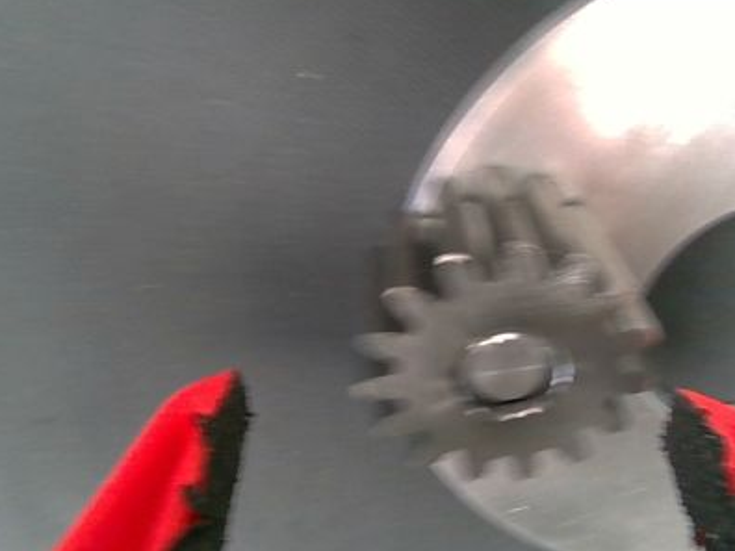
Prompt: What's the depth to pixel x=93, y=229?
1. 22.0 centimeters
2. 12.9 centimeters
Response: 2

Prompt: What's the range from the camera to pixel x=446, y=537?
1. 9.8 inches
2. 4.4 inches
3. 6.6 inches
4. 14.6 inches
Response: 3

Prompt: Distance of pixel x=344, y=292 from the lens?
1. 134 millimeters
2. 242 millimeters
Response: 1

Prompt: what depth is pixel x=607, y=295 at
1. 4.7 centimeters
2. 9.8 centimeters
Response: 2

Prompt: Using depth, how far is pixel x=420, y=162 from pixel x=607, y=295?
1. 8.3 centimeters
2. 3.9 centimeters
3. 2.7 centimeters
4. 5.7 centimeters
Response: 2

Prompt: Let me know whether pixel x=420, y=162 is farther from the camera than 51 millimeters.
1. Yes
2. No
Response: 1

